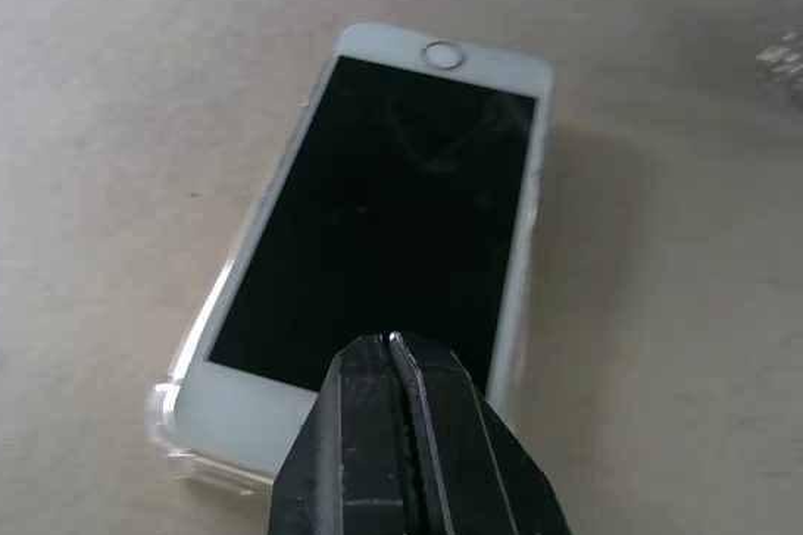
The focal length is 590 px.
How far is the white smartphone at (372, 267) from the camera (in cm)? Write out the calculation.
Physical size ≈ 5.7 cm
Endpoints: (244, 239), (523, 301)
Apparent size = √((523 - 244)² + (301 - 239)²) = 286 px
Depth = focal length · physical size / apparent size = 590 · 5.7 / 286 = 11.8 cm
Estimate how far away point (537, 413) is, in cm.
11.2
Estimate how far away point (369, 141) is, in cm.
13.2
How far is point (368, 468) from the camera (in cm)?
6.1
